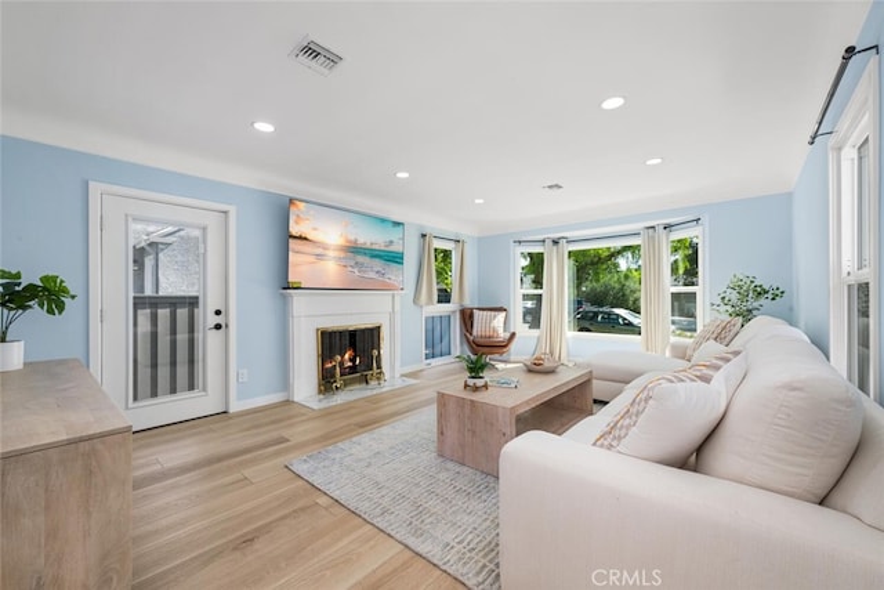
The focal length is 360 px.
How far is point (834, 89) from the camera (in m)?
1.43
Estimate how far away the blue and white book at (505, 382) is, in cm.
263.3
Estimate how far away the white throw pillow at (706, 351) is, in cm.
249.0
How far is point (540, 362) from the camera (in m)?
2.98
